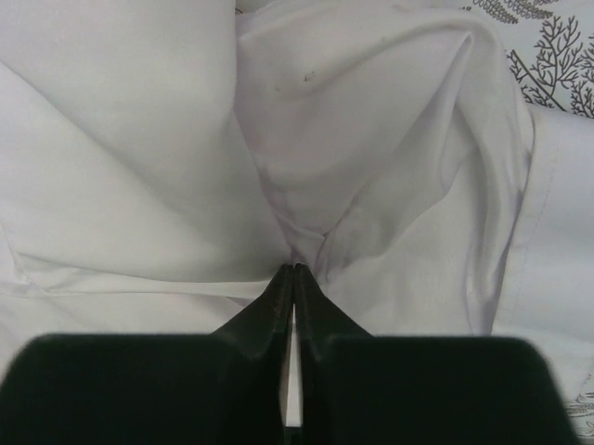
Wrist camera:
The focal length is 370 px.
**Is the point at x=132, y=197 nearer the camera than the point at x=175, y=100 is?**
No

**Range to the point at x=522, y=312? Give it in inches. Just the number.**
6.1

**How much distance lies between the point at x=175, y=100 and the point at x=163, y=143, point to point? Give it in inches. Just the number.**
0.6

